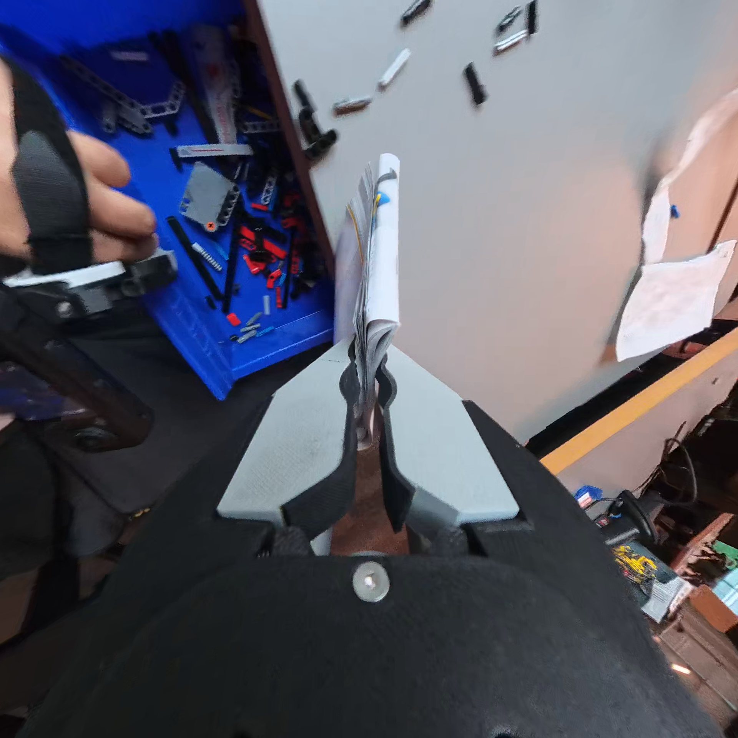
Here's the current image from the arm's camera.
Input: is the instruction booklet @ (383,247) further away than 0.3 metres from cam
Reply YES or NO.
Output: NO
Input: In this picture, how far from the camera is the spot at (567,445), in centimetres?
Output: 49.1
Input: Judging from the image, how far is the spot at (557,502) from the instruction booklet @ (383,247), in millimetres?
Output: 96
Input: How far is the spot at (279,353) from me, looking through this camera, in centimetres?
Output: 35.4
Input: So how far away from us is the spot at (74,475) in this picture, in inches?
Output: 12.7
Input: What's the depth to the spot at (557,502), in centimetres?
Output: 6.6
